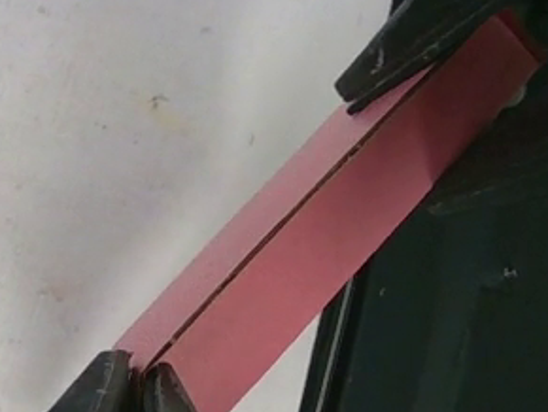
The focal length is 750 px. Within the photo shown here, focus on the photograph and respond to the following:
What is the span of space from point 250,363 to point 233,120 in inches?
8.57

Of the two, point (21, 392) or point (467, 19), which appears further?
point (21, 392)

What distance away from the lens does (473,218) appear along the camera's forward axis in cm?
41.1

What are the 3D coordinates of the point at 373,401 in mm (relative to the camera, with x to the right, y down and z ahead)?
(47, 94, 360)

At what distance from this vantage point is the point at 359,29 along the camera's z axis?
1.338 ft

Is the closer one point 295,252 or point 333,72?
point 295,252

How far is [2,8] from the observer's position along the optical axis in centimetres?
32.4

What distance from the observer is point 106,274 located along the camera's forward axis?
12.47 inches

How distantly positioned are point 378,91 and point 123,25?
20.5cm

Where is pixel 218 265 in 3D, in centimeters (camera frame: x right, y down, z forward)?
(-1.2, 1.3, 16.5)

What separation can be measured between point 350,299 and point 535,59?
0.194 meters

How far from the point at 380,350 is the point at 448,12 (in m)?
0.247

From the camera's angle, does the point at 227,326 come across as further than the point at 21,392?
No

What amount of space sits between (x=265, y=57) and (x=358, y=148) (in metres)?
0.217

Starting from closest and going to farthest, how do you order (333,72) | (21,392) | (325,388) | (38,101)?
(21,392)
(38,101)
(325,388)
(333,72)

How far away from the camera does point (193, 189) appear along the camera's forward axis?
1.131 feet

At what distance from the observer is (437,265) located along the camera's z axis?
1.295 feet

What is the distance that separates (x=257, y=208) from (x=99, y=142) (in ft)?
0.565

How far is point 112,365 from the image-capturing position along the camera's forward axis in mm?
131

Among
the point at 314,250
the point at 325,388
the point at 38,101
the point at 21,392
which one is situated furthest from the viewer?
the point at 325,388

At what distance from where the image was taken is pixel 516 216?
1.389 feet

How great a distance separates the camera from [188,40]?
0.361 metres

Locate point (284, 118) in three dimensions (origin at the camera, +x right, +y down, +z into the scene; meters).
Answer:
(0.004, -0.042, 0.375)
